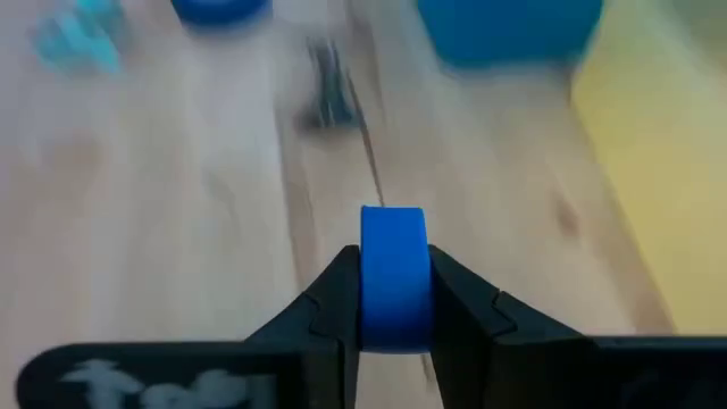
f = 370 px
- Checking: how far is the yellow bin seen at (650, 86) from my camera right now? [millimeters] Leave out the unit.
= 208
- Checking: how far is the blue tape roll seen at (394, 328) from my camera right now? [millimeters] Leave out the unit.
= 82
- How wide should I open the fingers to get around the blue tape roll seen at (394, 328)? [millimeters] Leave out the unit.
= 17
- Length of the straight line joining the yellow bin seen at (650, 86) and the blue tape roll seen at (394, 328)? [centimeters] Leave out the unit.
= 22.2
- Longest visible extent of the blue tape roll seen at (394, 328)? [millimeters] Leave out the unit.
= 36
